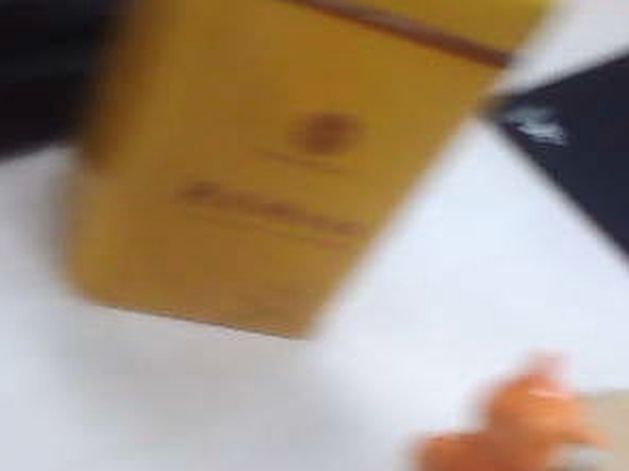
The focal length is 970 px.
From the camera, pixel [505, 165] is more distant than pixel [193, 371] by six inches.
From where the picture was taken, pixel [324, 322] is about thirteen inches away.
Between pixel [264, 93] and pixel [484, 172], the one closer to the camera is pixel [264, 93].
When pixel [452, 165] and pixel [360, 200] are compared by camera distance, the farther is pixel [452, 165].
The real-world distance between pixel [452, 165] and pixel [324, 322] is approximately five inches.
